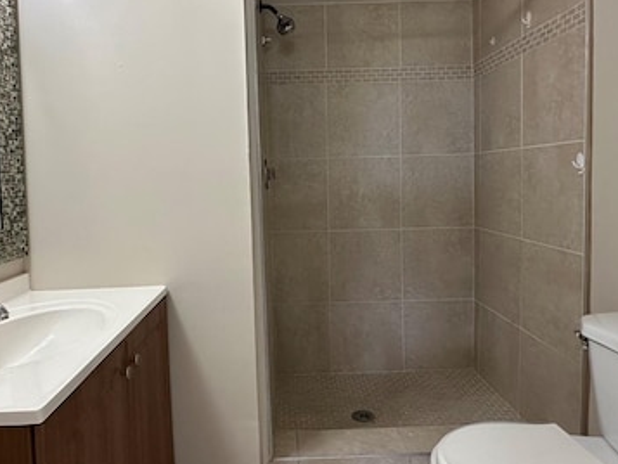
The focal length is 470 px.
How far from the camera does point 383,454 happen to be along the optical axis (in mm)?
1825

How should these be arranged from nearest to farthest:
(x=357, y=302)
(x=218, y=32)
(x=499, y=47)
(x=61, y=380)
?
(x=61, y=380) < (x=218, y=32) < (x=499, y=47) < (x=357, y=302)

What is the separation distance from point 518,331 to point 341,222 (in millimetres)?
983

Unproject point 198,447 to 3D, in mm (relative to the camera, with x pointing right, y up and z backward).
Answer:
(-390, -737, -1654)

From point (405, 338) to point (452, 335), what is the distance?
26 centimetres

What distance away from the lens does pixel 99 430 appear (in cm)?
102

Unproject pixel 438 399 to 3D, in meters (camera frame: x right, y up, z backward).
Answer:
(0.62, -0.80, -2.38)

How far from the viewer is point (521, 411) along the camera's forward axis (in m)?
2.20

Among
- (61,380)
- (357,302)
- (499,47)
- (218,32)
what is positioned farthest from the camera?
(357,302)

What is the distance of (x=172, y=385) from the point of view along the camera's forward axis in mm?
1614

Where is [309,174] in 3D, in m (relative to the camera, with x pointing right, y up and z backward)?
(-0.01, 0.32, -2.53)

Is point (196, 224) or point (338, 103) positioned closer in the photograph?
point (196, 224)

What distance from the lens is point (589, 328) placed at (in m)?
1.41

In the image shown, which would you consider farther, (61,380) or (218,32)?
(218,32)

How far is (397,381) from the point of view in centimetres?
259

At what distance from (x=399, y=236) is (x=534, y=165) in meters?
0.82

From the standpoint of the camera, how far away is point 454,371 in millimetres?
2691

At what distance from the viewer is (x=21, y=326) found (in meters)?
1.26

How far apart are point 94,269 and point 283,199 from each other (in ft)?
3.93

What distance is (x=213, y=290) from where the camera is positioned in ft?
5.20

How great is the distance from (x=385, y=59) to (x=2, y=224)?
196cm

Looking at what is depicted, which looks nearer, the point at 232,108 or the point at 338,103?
the point at 232,108

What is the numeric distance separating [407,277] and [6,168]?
6.53ft
